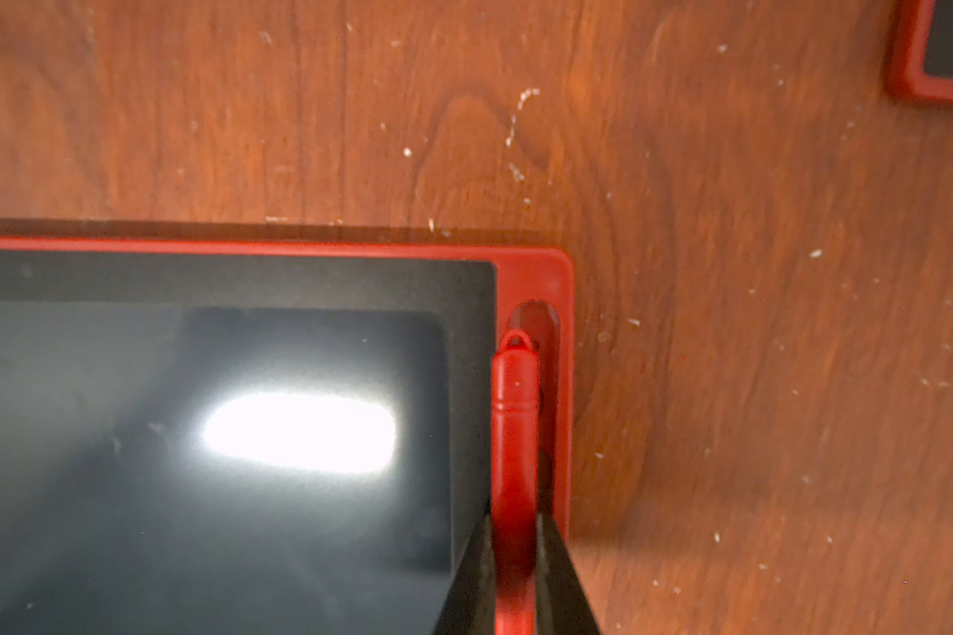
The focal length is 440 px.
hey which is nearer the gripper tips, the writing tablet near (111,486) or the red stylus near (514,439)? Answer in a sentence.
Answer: Checking the writing tablet near (111,486) against the red stylus near (514,439), the one nearer my gripper is the red stylus.
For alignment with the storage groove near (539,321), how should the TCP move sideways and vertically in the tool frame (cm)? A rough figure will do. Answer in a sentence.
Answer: The planar move that aligns the end effector with the storage groove near (539,321) is 0 centimeters to the right and 4 centimeters up.
